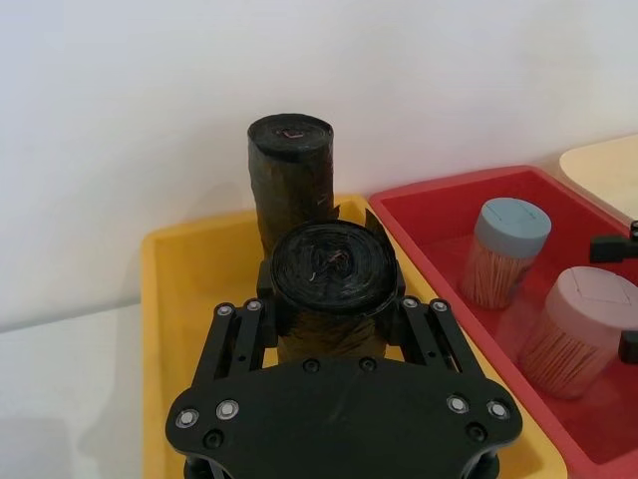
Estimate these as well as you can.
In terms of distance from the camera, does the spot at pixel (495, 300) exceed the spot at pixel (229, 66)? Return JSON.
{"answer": true}
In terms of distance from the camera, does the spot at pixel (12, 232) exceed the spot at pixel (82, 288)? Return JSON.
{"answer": false}
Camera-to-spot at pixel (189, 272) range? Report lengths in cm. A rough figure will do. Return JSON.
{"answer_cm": 32}
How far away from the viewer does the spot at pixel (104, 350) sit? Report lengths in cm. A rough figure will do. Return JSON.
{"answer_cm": 29}
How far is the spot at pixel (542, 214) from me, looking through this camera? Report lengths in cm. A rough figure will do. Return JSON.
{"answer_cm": 29}
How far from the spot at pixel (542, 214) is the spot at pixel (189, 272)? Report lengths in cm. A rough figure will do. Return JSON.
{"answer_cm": 28}
